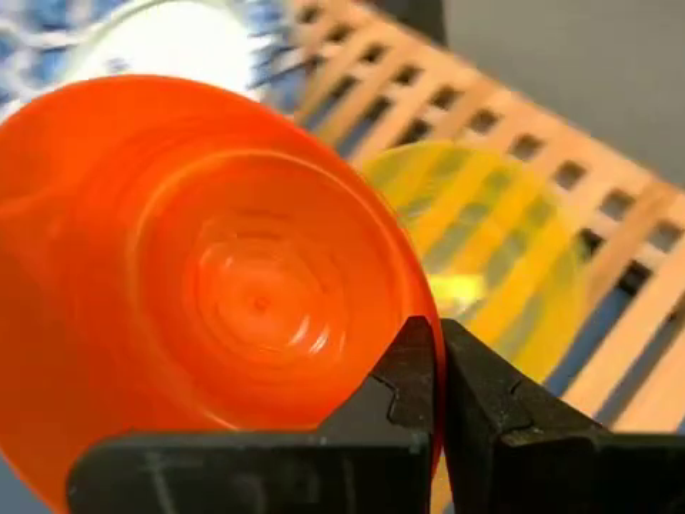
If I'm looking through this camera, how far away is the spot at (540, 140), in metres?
I'd say 0.229 metres.
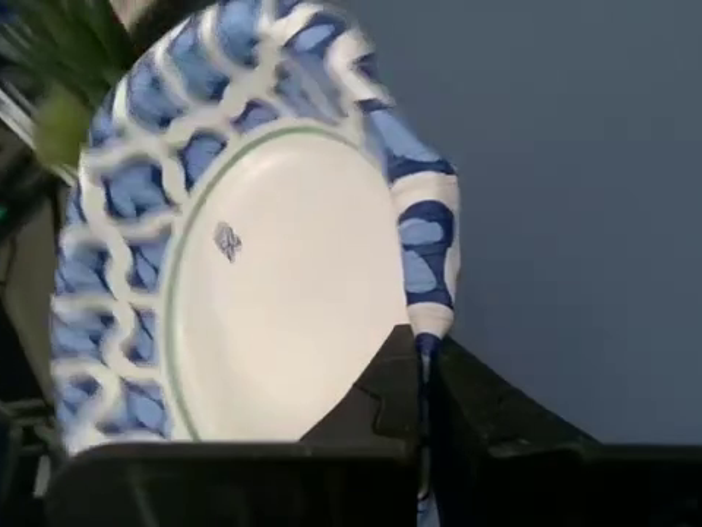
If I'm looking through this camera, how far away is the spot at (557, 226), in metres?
I'd say 0.211 metres.
